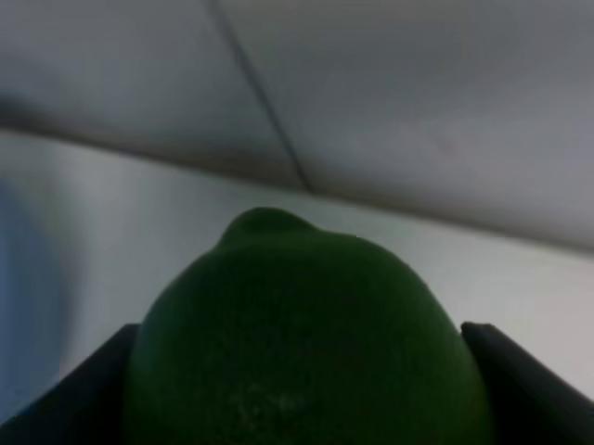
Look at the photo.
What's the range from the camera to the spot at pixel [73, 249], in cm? 28.2 centimetres
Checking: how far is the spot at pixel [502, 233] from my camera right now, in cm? 24.6 centimetres
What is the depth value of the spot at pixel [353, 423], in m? 0.078 metres
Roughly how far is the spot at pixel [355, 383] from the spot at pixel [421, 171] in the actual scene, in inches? 6.3 inches
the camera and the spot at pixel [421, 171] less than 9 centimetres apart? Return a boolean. false
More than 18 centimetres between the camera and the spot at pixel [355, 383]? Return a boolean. false
